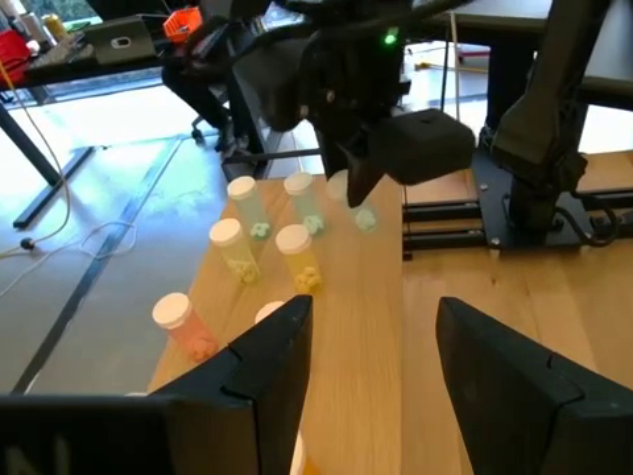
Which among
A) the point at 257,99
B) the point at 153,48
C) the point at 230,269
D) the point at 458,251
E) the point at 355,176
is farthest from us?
the point at 153,48

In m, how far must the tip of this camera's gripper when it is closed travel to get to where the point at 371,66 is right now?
0.22

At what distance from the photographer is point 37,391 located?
1.57m

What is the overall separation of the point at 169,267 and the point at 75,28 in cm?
126.9

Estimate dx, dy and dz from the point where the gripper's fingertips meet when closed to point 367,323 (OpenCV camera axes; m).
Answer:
(0.026, 0.051, 0.239)

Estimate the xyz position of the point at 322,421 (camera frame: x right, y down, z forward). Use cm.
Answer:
(0.4, 12.9, 29.8)

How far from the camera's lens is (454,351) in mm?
91

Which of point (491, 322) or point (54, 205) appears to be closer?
point (491, 322)

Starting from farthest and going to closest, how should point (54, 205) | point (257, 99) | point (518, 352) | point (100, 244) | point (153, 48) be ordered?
point (54, 205) → point (100, 244) → point (153, 48) → point (257, 99) → point (518, 352)

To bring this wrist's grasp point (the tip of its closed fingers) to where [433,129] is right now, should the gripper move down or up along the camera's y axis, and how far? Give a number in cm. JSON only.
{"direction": "up", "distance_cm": 9.0}

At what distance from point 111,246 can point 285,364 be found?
2306mm

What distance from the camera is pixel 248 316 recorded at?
1.244 feet

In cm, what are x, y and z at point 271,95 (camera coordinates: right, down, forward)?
(-2.8, -8.9, 27.0)

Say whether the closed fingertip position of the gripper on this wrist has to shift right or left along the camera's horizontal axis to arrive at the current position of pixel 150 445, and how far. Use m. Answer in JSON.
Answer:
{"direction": "left", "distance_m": 0.030}

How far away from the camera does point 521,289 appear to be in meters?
0.50

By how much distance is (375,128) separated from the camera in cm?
30.0

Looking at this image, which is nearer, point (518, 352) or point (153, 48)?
point (518, 352)

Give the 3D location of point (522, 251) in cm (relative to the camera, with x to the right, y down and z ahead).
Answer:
(27.1, 1.8, 54.5)

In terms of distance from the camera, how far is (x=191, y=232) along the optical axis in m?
2.09

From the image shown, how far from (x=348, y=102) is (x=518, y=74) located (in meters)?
0.52

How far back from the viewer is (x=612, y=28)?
0.75 m

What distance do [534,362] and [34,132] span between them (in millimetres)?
3692

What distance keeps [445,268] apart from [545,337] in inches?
5.77

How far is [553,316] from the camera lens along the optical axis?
0.47 meters

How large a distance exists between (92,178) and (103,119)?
836 millimetres

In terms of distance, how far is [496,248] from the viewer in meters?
0.53
